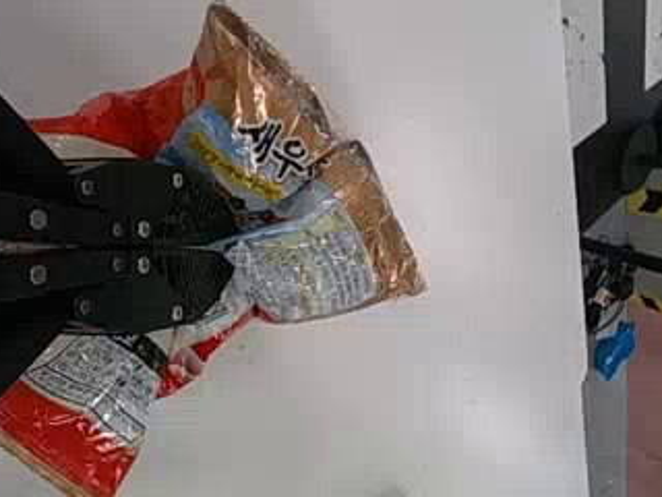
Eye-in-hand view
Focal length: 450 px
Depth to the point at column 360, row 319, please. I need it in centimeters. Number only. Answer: 36.3
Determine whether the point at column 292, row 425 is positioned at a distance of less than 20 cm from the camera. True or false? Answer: False.
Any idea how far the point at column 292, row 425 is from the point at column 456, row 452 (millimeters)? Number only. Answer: 246
